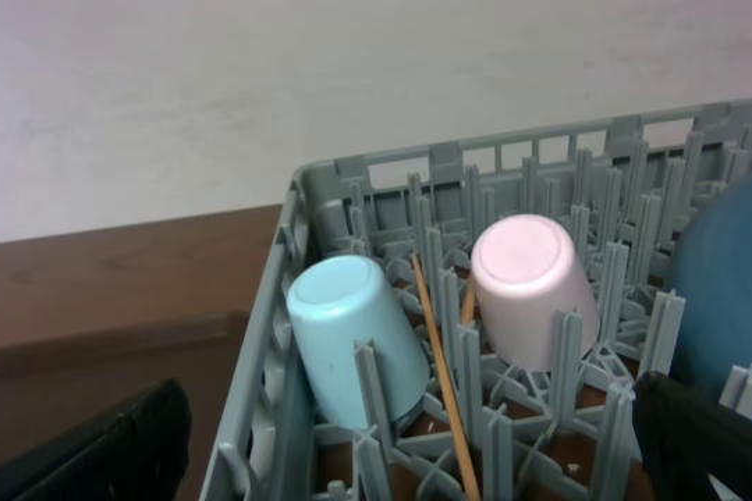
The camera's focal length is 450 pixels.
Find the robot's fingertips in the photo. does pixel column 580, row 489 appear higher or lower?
lower
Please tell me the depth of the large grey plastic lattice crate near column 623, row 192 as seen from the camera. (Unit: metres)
0.458
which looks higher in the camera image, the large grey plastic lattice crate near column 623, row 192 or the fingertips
the large grey plastic lattice crate near column 623, row 192
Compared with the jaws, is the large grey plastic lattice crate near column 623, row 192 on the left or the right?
right
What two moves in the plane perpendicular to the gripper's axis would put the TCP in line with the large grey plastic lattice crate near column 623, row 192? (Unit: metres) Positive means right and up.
[0.223, -0.067]
